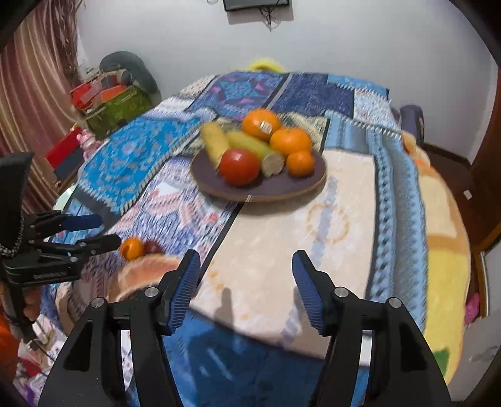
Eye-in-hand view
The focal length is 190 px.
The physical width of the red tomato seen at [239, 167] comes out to 5 centimeters.
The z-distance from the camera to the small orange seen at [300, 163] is 23 centimeters.
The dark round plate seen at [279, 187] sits 24 centimeters from the camera.
